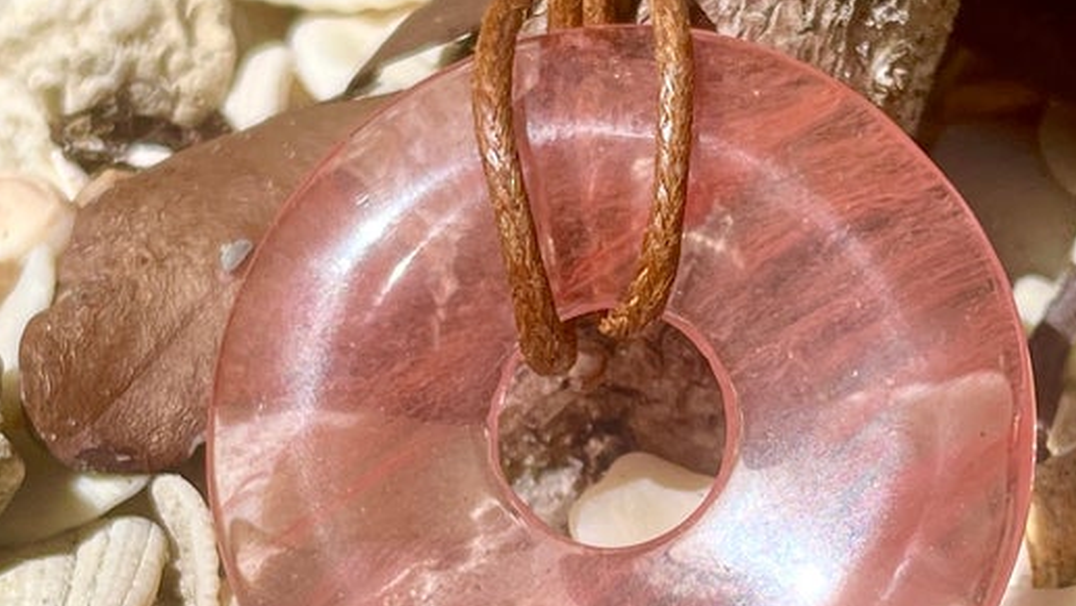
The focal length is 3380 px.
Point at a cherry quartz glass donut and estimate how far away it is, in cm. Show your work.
Position in the image: (702, 602)
Opposite edges: (227, 565), (1018, 321)
Apparent size = sqrt((1018 - 227)^2 + (565 - 321)^2) = 828 px
True size ≈ 4.1 cm
Distance = focal length * true size / apparent size = 3380 * 4.1 / 828 = 16.7 cm
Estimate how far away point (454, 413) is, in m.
0.170
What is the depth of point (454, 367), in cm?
17.0
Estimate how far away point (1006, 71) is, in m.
0.194
